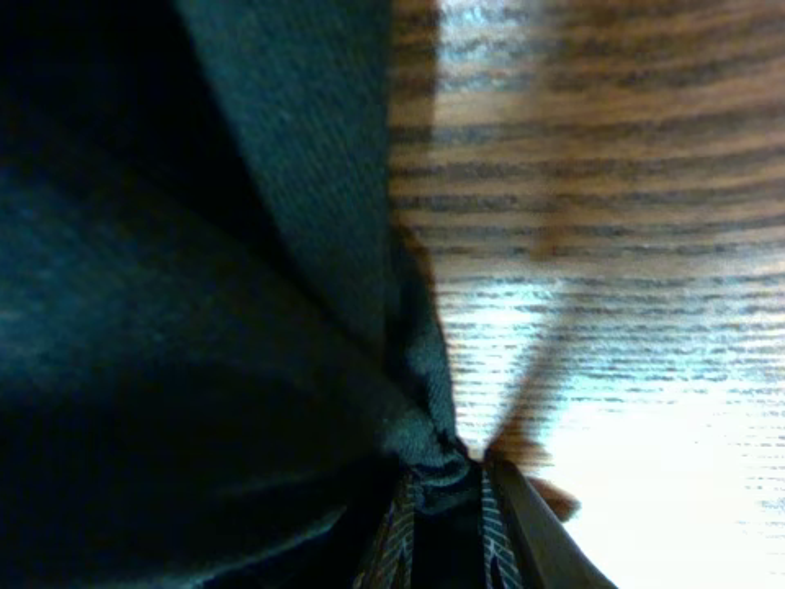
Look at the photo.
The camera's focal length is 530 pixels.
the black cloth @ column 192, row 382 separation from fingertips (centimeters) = 4.7
